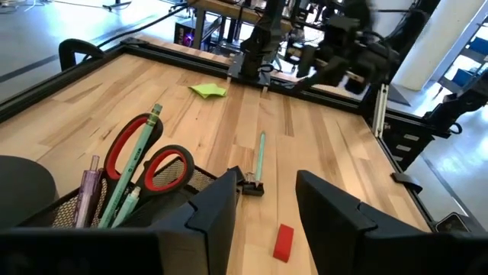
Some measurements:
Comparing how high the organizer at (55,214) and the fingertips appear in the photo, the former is lower.
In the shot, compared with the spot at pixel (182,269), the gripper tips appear higher.
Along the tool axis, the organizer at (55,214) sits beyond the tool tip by 72 mm.
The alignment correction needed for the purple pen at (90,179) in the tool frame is 139 mm to the left and 45 mm down.
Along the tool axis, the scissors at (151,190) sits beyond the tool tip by 87 mm.
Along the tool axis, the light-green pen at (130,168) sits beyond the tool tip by 95 mm.
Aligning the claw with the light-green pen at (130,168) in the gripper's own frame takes 110 mm to the left and 40 mm down.
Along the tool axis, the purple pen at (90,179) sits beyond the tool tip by 83 mm.
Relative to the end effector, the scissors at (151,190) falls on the left.
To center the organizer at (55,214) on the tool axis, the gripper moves 168 mm to the left and 72 mm down.
